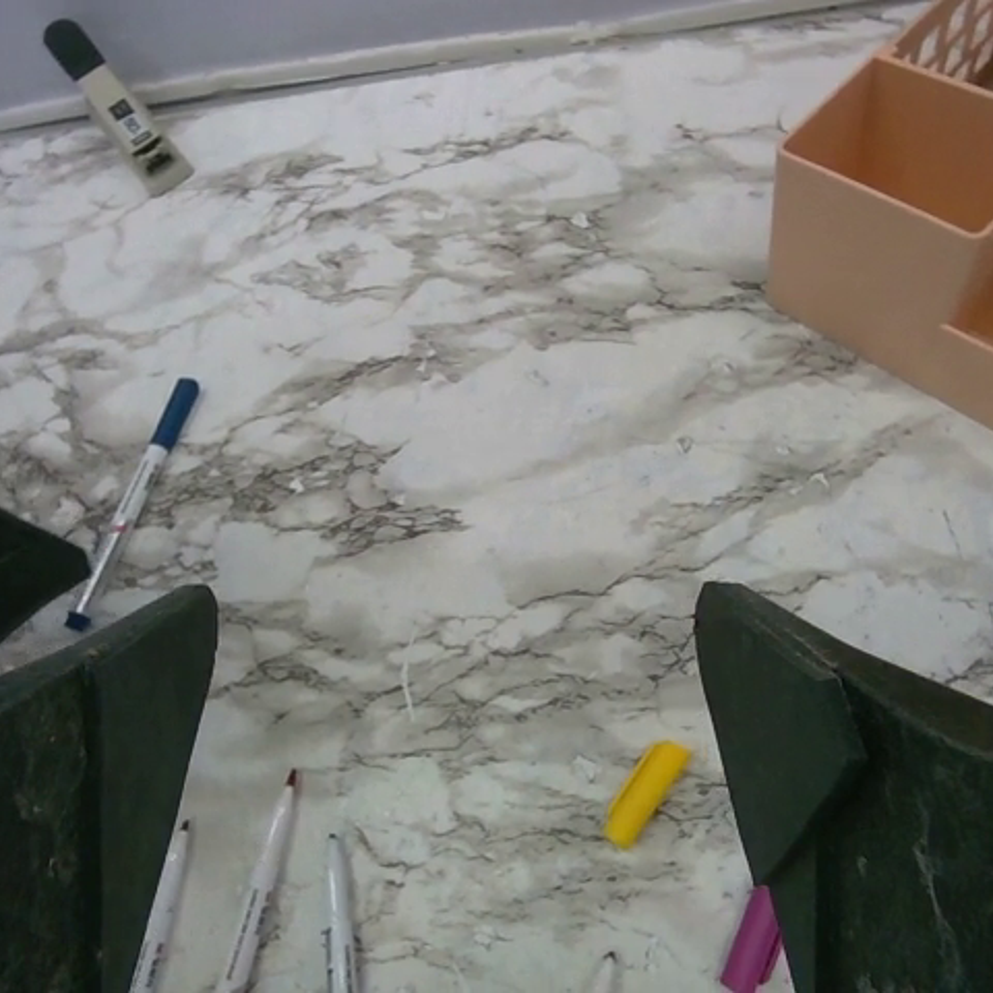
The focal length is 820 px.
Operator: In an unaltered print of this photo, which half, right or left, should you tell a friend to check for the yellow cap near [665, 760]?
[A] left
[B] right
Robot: [B]
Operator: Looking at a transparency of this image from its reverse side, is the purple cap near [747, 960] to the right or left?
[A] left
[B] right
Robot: [A]
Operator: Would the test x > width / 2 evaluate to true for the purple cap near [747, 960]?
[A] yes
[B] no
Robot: [A]
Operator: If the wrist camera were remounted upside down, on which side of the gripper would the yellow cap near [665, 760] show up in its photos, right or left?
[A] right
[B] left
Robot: [B]
